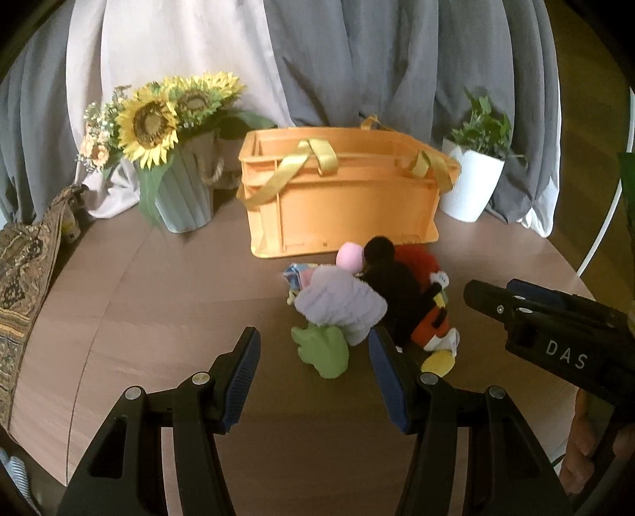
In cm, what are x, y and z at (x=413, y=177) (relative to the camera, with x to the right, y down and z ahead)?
(12.3, -11.4, 27.0)

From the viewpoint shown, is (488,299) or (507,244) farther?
(507,244)

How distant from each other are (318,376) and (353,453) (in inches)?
3.17

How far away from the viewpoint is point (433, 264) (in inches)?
9.98

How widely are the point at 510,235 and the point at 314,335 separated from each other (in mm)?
508

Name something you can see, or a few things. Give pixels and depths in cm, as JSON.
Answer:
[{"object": "lilac plush", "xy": [341, 306], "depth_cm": 19.1}, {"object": "table", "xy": [158, 286], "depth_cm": 28.4}, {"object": "orange crate", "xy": [349, 199], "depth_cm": 29.0}]

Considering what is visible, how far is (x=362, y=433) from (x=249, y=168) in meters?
0.27

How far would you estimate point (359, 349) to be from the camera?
230mm

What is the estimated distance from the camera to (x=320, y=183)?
0.876 ft

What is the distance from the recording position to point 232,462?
145mm

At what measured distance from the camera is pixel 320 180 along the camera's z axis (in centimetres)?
25.6

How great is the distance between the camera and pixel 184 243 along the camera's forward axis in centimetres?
35.5

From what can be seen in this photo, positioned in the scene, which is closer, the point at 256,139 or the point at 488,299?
the point at 488,299

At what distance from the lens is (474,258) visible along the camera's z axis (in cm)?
34.5

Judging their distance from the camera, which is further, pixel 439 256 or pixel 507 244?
pixel 507 244

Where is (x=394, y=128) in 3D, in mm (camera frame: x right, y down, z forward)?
(170, -299, 434)

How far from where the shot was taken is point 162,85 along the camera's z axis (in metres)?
0.21

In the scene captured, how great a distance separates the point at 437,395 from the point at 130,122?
358 millimetres
